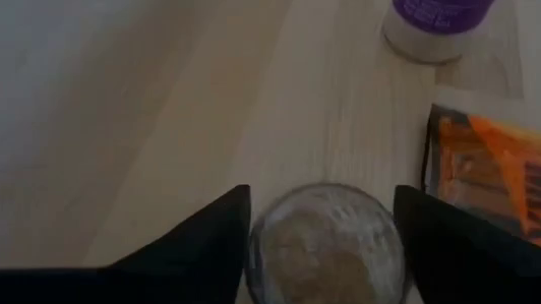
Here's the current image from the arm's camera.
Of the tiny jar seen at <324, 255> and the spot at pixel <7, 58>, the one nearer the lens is the tiny jar seen at <324, 255>.
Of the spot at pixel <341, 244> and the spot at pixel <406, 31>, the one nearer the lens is the spot at pixel <341, 244>.
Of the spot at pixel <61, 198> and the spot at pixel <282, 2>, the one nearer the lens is the spot at pixel <61, 198>.
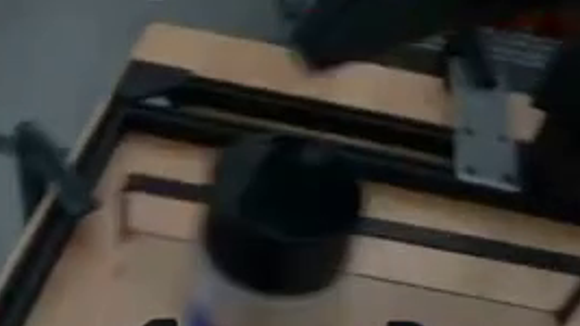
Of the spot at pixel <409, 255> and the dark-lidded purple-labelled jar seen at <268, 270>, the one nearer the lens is the dark-lidded purple-labelled jar seen at <268, 270>.
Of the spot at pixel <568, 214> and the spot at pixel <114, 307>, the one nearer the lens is the spot at pixel <114, 307>.
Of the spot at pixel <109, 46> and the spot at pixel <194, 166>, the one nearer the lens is the spot at pixel <194, 166>.
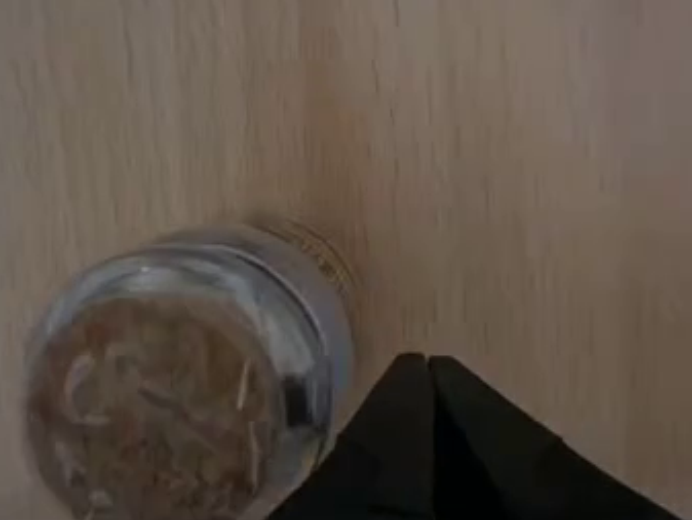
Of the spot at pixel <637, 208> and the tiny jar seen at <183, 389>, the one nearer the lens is the tiny jar seen at <183, 389>.
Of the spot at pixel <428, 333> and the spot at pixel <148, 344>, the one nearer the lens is the spot at pixel <148, 344>.
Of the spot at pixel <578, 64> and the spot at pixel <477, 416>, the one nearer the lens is the spot at pixel <477, 416>.
